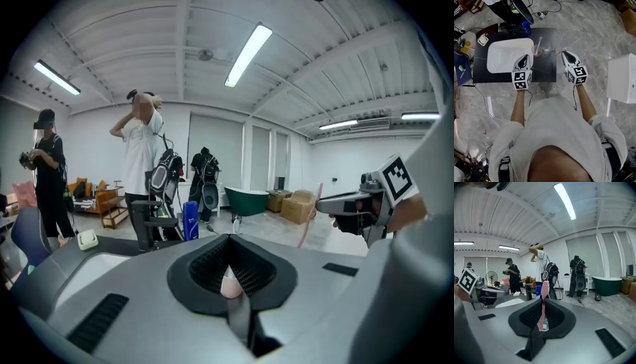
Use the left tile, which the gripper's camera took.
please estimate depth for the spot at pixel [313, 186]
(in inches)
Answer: 154.7 in
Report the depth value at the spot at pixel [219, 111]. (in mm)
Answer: 2607 mm
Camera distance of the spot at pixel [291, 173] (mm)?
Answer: 3618 mm
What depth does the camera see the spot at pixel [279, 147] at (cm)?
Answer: 346.8 cm
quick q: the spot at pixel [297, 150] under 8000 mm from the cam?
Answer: yep
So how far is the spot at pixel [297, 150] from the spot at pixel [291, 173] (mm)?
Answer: 1002 mm
